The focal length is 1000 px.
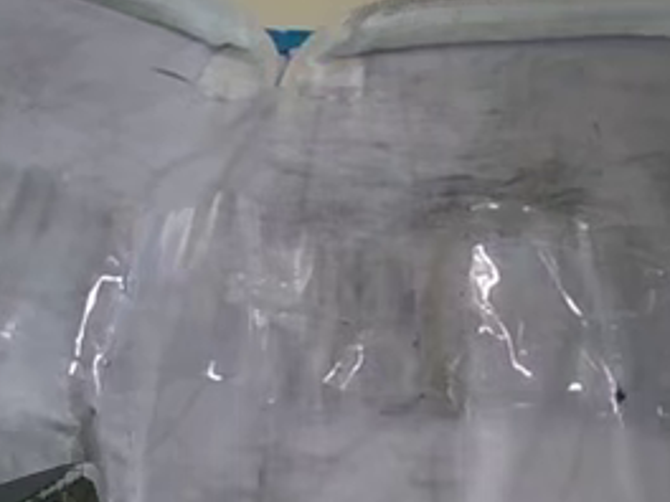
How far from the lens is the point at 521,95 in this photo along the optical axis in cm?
15.0

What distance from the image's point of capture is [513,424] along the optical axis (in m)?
0.108

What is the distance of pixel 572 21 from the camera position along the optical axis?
0.158 meters

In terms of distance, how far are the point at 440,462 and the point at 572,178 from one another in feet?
0.175

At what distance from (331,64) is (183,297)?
5.6cm

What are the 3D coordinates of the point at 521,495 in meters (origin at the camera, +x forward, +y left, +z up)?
(0.103, -0.020, -0.026)

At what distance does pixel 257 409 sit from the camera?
10.9cm

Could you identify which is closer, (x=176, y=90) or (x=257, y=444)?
(x=257, y=444)

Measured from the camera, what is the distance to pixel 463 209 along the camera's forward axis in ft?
0.433

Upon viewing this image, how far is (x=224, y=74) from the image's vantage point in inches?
6.35

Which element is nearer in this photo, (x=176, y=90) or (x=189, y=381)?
(x=189, y=381)

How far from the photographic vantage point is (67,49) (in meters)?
0.155

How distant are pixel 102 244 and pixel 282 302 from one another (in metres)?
0.026

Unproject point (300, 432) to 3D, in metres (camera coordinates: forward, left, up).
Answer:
(0.106, 0.004, -0.019)

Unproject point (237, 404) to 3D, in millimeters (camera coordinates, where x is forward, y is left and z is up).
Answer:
(109, 11, -17)

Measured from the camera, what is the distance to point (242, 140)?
0.495 ft

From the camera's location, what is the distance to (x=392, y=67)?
0.527ft

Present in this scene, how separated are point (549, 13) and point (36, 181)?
80 millimetres

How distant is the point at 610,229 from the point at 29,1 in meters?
0.093
